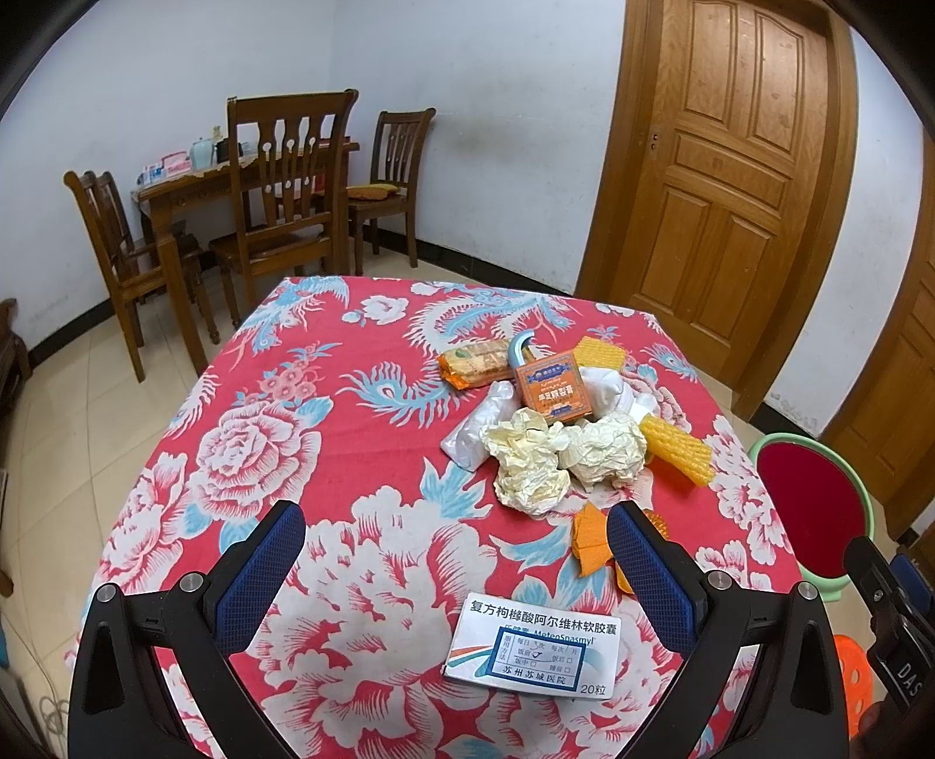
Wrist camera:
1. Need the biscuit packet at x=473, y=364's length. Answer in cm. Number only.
6.3
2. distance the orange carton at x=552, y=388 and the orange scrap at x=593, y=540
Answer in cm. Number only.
11.1
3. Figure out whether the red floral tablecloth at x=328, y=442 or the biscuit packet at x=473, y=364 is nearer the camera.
red floral tablecloth
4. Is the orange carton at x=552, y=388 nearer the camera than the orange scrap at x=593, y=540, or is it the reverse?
orange scrap
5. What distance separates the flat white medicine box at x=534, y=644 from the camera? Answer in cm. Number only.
15.0
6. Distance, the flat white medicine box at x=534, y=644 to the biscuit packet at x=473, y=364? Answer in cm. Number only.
23.3
